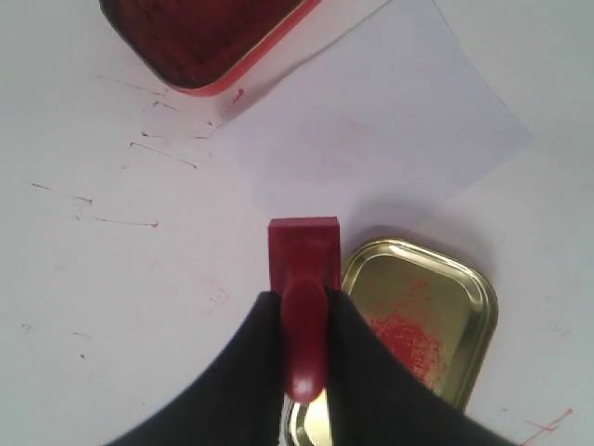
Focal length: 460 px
From the lens, the white paper at 371,135 is about twenty-five centimetres away.
Measured from the camera, the red oval ink tin at 200,43 is twenty-five centimetres away.
Looking through the camera, pixel 523,196 is about twenty-four centimetres away.
The red oval ink tin at 200,43 lies at a distance from the white paper at 371,135 of about eleven centimetres.
The depth at pixel 135,127 is twenty-six centimetres.
The distance between the lens and the gold lid at 422,316 is twenty-five centimetres.
